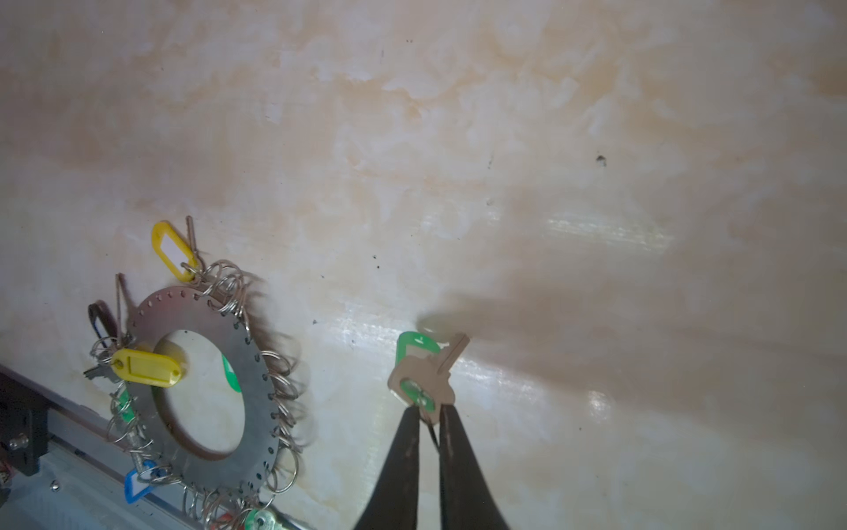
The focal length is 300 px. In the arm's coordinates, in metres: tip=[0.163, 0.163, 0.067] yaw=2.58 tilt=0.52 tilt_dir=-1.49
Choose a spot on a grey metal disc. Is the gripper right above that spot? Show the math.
Grey metal disc: at (172, 312)
Spot straight below the gripper: (444, 385)
Error right in the picture ~ -0.191 m
Error up in the picture ~ 0.009 m
Picture right, in the arm's axes = (cos(yaw), sin(yaw)) = (cos(2.58), sin(2.58)) = (-0.846, 0.533)
Picture up, in the arm's axes = (-sin(yaw), cos(yaw)) = (-0.533, -0.846)
Move = error right * picture right + error up * picture up = -0.191 * (-0.846, 0.533) + 0.009 * (-0.533, -0.846) = (0.157, -0.109) m
Target = tip + move = (0.163, 0.163) + (0.157, -0.109) = (0.320, 0.054) m
Length of the move = sqrt(0.157**2 + (-0.109)**2) = 0.191 m
Lined up (within 0.02 m)? 0.191 >= 0.02, so no
